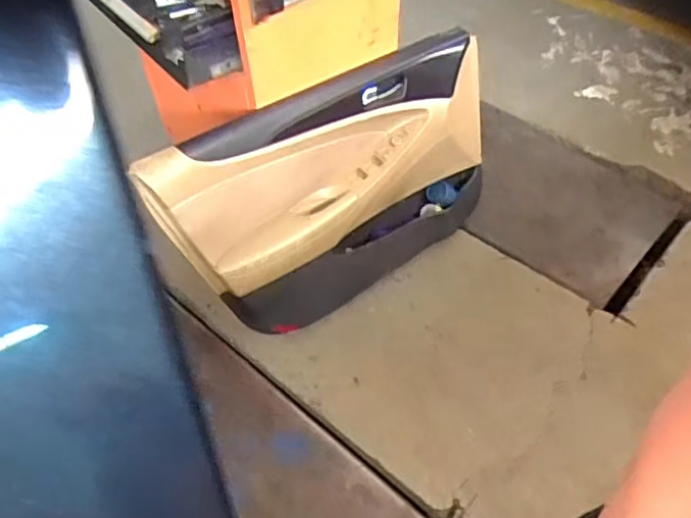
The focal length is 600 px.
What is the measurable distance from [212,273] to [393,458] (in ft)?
2.35

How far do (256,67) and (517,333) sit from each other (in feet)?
3.76

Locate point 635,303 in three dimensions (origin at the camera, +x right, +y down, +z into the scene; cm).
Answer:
(95.0, 14.5, 195.5)

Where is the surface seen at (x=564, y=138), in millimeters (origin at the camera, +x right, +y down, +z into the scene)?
(983, -542, 2674)

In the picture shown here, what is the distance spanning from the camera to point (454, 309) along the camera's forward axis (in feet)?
6.40

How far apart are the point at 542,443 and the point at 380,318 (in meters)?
0.60

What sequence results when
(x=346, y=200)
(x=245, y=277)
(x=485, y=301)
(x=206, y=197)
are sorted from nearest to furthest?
(x=206, y=197) < (x=245, y=277) < (x=346, y=200) < (x=485, y=301)

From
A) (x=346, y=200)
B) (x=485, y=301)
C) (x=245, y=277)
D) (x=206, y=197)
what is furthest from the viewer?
(x=485, y=301)

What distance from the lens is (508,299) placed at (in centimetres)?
200.0

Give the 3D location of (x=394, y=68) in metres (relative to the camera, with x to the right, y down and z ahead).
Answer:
(0.134, -0.520, 1.631)

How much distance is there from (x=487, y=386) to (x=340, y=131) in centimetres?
87.0

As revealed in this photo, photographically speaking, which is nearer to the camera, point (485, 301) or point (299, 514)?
point (299, 514)

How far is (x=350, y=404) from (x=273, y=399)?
23.3 cm

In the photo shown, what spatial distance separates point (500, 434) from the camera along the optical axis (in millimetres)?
1669

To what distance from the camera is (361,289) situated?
199.9cm

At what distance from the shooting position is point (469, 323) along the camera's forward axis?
1.91m

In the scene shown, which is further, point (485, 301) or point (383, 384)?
point (485, 301)

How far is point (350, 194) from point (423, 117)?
0.990ft

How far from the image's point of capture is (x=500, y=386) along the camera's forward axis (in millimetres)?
1775

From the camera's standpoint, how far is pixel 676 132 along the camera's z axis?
99.55 inches

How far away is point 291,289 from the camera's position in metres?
1.79

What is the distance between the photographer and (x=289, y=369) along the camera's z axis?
1784 mm

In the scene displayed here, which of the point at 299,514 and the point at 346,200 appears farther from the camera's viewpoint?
the point at 346,200
